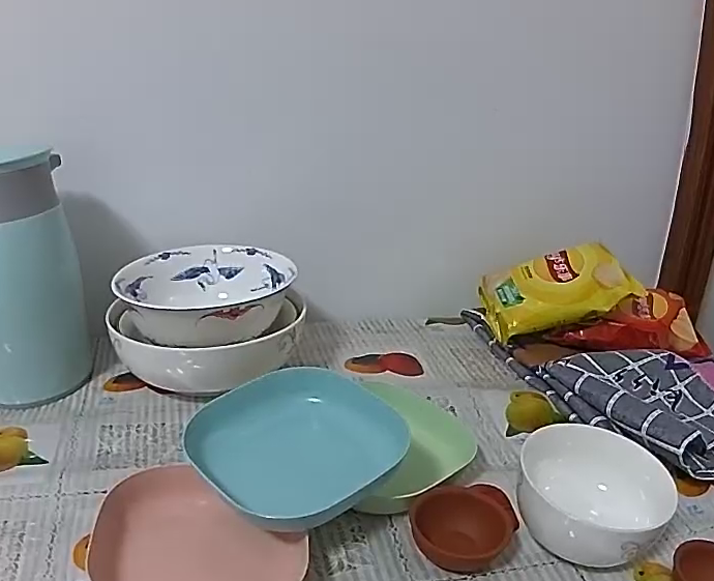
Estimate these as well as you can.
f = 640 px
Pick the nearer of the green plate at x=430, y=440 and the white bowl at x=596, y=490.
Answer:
In this photo, of the green plate at x=430, y=440 and the white bowl at x=596, y=490, the one closer to the camera is the white bowl.
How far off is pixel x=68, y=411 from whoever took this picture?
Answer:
Pixel x=68, y=411 appears at a camera distance of 54.1 cm.
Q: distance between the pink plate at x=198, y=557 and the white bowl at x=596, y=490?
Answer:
The pink plate at x=198, y=557 and the white bowl at x=596, y=490 sit about 30.1 cm from each other.
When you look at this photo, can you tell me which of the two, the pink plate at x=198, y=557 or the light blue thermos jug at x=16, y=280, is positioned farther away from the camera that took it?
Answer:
Of the pink plate at x=198, y=557 and the light blue thermos jug at x=16, y=280, the camera is farther from the light blue thermos jug.
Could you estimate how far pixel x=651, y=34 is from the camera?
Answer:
Relative to the camera, pixel x=651, y=34 sits at a depth of 75.9 cm.
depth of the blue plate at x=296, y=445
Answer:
The blue plate at x=296, y=445 lies at roughly 44.7 cm from the camera.
